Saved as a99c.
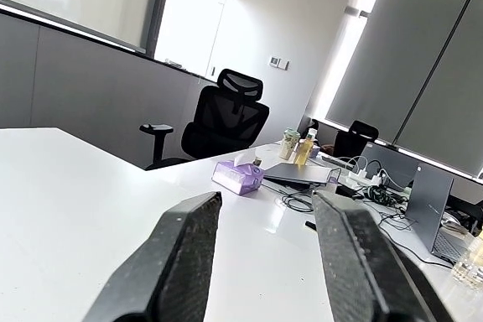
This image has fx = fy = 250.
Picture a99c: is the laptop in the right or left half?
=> right
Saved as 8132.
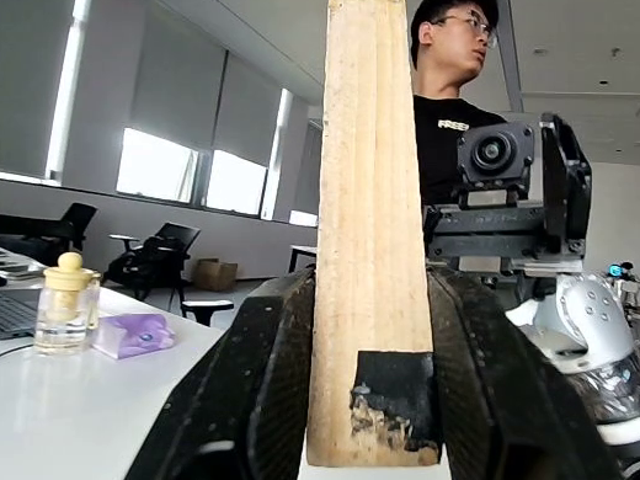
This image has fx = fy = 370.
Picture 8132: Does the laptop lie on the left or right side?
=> left
